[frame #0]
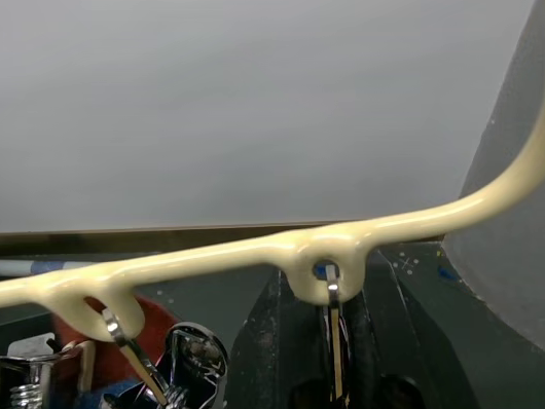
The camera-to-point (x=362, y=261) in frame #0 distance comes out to three inches.
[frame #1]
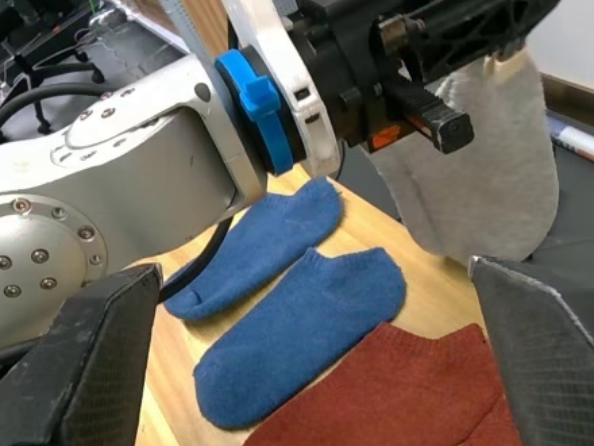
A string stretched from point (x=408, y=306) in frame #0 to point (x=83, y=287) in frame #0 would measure two inches.
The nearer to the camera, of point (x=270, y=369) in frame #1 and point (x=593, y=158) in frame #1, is point (x=270, y=369) in frame #1.
